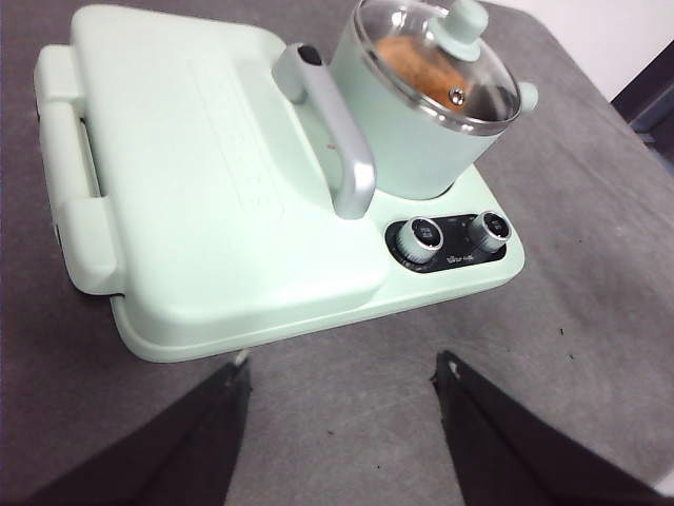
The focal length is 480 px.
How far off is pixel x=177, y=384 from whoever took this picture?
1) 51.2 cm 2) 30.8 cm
2) 30.8 cm
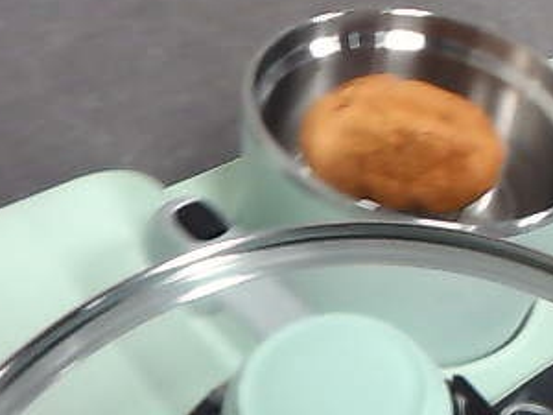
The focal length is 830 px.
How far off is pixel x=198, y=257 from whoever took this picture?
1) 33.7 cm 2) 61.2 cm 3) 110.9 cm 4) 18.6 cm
4) 18.6 cm
